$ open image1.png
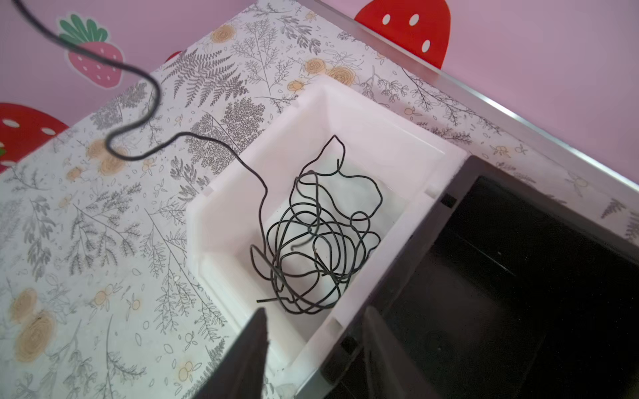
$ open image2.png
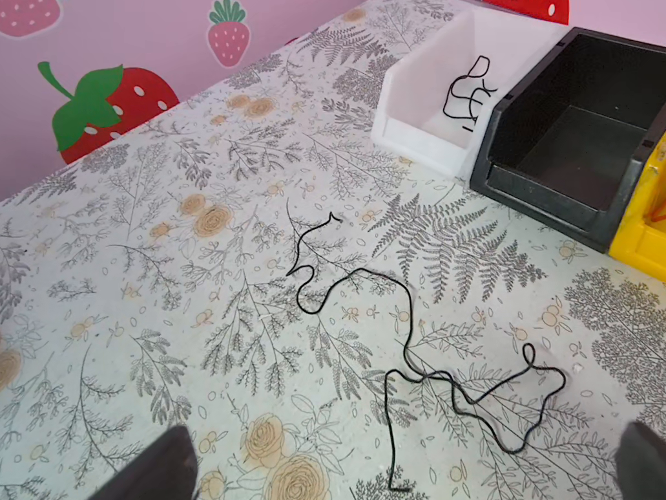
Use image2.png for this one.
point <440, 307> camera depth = 33.4cm
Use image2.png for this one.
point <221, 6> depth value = 65.4cm
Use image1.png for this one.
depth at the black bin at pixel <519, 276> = 17.1cm
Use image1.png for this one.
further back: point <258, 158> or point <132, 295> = point <132, 295>
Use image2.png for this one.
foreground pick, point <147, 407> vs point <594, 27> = point <147, 407>
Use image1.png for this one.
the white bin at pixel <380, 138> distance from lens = 17.2cm
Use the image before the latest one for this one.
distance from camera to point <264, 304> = 16.6cm
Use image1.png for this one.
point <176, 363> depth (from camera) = 18.8cm
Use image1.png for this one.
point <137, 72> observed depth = 38.7cm
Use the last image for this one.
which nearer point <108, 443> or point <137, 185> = point <108, 443>
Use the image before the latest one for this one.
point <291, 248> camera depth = 20.7cm
